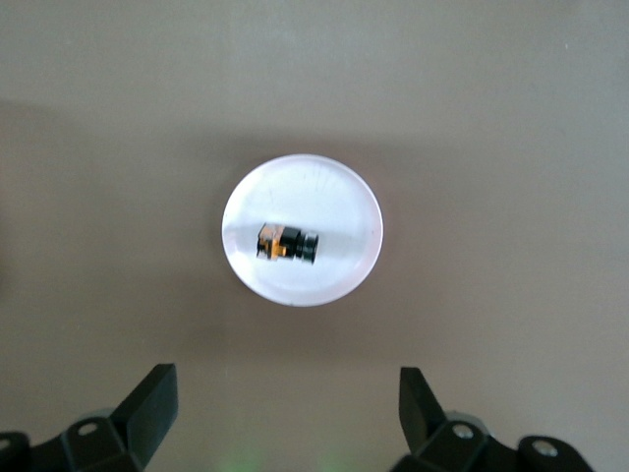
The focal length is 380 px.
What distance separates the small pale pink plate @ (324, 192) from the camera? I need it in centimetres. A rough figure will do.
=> About 44 cm from the camera.
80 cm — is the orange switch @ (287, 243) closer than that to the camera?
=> yes
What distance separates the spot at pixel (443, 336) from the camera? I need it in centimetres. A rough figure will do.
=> It's about 52 cm away.
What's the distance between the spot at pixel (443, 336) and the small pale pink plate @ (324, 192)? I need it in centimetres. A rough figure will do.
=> Around 26 cm.
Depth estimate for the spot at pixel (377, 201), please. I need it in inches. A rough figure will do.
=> 18 in.
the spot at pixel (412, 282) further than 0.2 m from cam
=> yes
